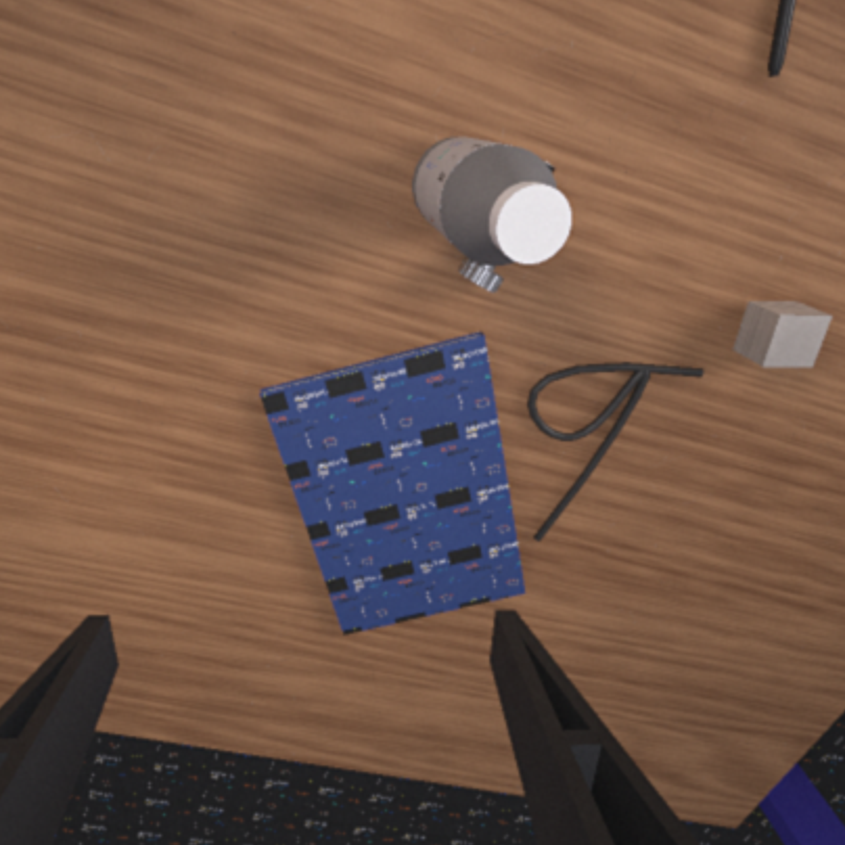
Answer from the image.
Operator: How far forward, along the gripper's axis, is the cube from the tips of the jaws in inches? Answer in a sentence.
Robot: Along the tool axis, the cube sits beyond the tool tip by 12.9 inches.
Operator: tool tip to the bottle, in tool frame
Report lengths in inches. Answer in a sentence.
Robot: Getting the fingertips onto the bottle requires moving 2.8 inches to the right, 2.3 inches up and 8.2 inches forward.
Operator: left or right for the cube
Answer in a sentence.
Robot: For alignment with the cube, the direction of travel is right.
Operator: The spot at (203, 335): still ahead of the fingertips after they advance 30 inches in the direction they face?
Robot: no
